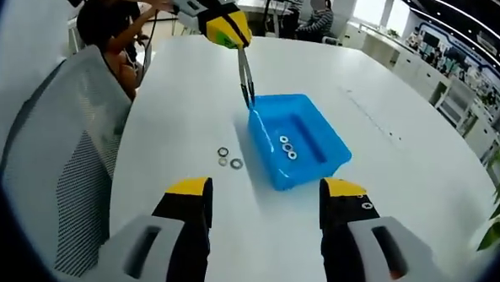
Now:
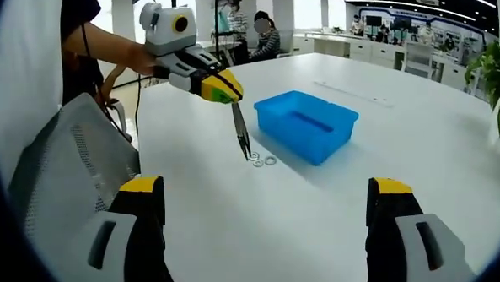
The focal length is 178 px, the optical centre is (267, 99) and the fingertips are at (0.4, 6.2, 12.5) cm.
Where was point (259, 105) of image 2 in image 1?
[254, 101]
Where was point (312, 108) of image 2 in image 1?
[313, 122]
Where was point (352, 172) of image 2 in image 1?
[311, 212]
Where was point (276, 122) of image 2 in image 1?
[260, 127]
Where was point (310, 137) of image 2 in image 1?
[285, 159]
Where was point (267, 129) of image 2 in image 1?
[253, 128]
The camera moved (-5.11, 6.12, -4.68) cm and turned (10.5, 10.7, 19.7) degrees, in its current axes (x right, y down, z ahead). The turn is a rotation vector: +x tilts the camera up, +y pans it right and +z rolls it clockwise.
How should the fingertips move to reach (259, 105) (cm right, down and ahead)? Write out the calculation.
In image 1: (254, 101)
Lens distortion: small
Without the rotation = (254, 101) rotated by (-10.5, -10.7, -19.7) degrees = (227, 145)
Disparity in y = 145 - 105 = 40 px
Pixels from centre = 145 - 99 = 46 px
Depth = (focal length · move down - pixels from centre · move ahead) / disparity = (178 · 6.12 - 46 · (-4.68)) / 40 = (1089.36 - (-215.28)) / 40 = 1304.64 / 40 = 32.6 cm
Right of the camera = (x - centre x) · depth / focal length = (259 - 267) · 32.6 / 178 = -1.5 cm
Down from the camera = (y - centre y) · depth / focal length = (105 - 99) · 32.6 / 178 = 1.1 cm
From the fingertips = (right, down, depth) - fingertips = (-1.5, 1.1, 32.6) - (0.4, 6.2, 12.5) = (-1.9, -5.1, 20.1) cm
Between the fingers? no
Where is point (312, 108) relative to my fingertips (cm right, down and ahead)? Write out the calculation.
In image 1: (313, 122)
Lens distortion: small
Without the rotation = (313, 122) rotated by (-10.5, -10.7, -19.7) degrees = (291, 143)
Disparity in y = 143 - 108 = 35 px
Pixels from centre = 143 - 99 = 44 px
Depth = (focal length · move down - pixels from centre · move ahead) / disparity = (178 · 6.12 - 44 · (-4.68)) / 35 = (1089.36 - (-205.92)) / 35 = 1295.28 / 35 = 37.0 cm
Right of the camera ≈ 9.6 cm
Down from the camera ≈ 1.9 cm
From the fingertips = (right, down, depth) - fingertips = (9.6, 1.9, 37.0) - (0.4, 6.2, 12.5) = (9.2, -4.3, 24.5) cm
Between the fingers? no
